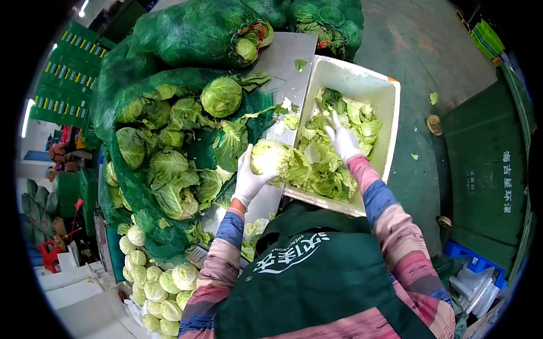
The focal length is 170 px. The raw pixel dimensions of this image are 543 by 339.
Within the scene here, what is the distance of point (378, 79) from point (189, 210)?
3.198ft

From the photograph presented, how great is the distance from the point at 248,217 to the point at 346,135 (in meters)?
0.417

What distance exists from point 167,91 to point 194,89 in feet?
0.381

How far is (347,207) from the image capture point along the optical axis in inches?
25.37

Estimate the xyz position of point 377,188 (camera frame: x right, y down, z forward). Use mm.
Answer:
(216, 35, 336)

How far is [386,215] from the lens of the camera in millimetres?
297

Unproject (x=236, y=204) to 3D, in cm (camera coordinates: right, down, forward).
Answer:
(-10.2, 7.8, 40.6)

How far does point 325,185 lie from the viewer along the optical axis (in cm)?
75.8

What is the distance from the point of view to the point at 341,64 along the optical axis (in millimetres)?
658

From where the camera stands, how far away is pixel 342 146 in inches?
16.87

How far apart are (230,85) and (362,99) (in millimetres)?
796

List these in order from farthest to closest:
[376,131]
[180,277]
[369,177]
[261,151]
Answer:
[376,131] → [180,277] → [261,151] → [369,177]

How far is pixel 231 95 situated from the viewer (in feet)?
1.677

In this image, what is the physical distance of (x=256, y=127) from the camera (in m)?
0.562

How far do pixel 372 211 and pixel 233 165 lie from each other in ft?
1.475

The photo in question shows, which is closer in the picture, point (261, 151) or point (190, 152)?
point (261, 151)

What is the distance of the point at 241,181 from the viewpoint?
444 millimetres

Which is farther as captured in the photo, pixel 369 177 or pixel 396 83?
pixel 396 83

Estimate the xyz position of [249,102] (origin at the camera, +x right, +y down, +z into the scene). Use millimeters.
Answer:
(-104, -245, 565)

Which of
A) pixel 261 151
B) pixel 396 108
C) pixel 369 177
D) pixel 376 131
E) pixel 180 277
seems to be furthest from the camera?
pixel 376 131

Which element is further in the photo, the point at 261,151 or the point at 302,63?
the point at 302,63

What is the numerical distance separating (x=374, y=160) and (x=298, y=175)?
0.447 m

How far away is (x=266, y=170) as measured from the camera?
462mm
